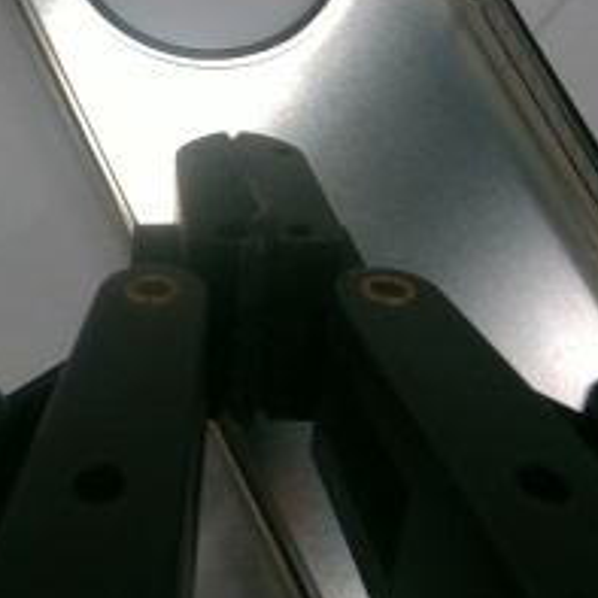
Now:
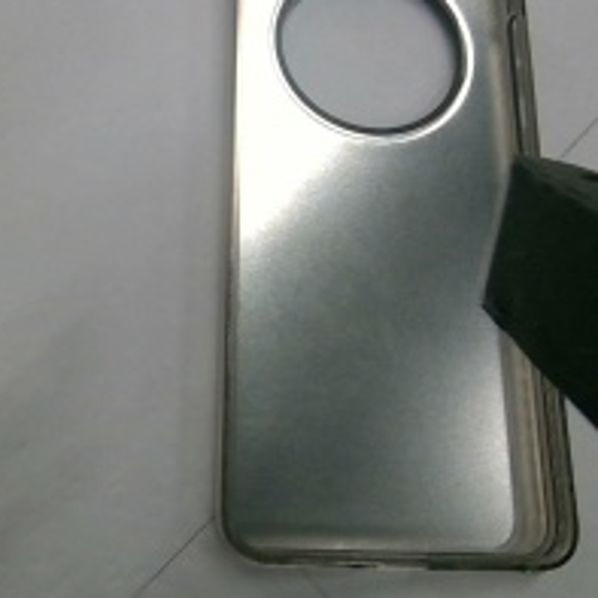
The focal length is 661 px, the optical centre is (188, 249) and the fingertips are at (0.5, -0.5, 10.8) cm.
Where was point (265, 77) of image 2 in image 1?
[81, 25]
